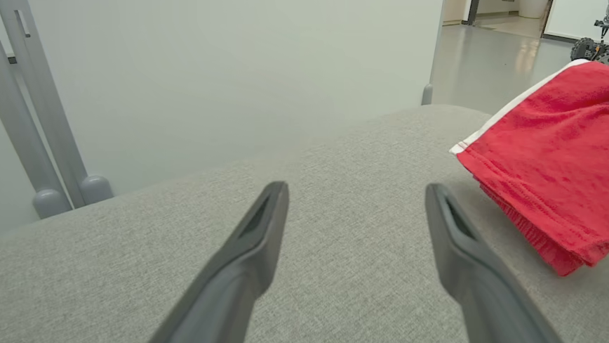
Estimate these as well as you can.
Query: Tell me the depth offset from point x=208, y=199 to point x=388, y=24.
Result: Point x=388, y=24 is farther by 567mm.
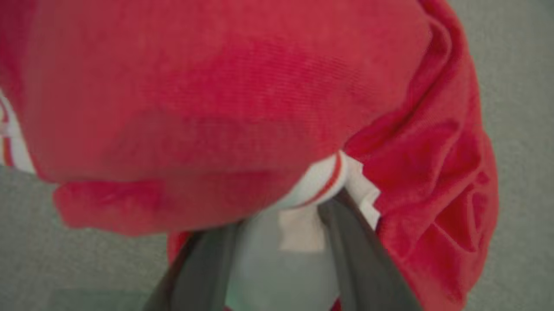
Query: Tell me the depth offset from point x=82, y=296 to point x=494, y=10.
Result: Point x=494, y=10 is farther by 69mm.
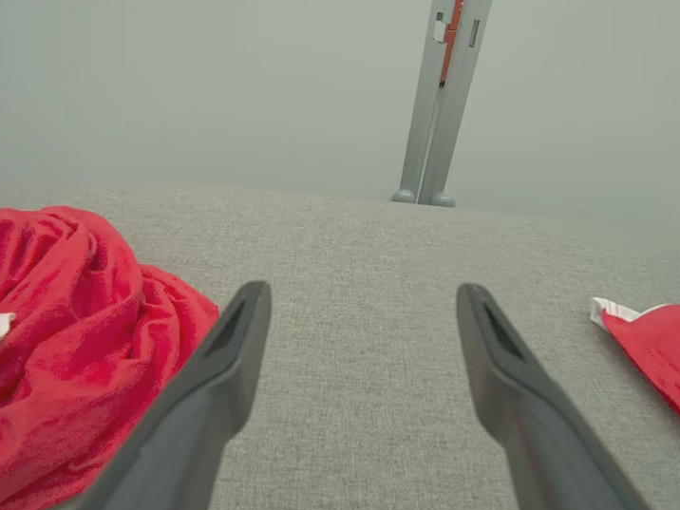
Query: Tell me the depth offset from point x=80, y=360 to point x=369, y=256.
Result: Point x=369, y=256 is farther by 143mm.
